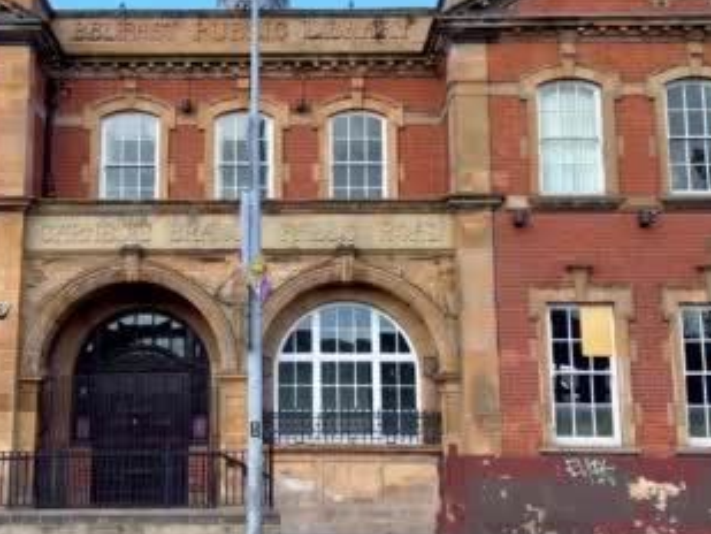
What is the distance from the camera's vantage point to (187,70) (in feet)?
69.0

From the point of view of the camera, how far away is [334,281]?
62.1 ft

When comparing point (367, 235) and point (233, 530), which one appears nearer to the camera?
point (233, 530)

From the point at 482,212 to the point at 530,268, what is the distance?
3.77ft

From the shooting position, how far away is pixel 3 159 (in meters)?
18.8

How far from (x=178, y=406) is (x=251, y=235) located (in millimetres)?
4858

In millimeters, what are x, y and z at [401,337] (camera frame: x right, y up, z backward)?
(738, -1138, -19450)

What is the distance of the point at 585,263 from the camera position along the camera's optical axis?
1903 centimetres

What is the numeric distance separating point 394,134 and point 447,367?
15.2ft

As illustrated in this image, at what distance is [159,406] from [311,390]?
2.57m

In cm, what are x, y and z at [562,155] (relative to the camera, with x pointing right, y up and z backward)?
(336, 182, -1953)

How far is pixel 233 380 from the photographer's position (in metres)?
18.5

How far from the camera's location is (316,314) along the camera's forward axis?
19388 millimetres

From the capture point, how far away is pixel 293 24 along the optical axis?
2139 cm

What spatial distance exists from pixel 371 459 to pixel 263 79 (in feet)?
23.3

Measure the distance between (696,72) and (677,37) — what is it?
0.66 metres

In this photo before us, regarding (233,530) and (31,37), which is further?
(31,37)

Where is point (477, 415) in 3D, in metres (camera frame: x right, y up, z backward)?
(1.84, -2.25, -18.30)

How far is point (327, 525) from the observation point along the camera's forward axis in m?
18.1

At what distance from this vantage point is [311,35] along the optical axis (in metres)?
21.3
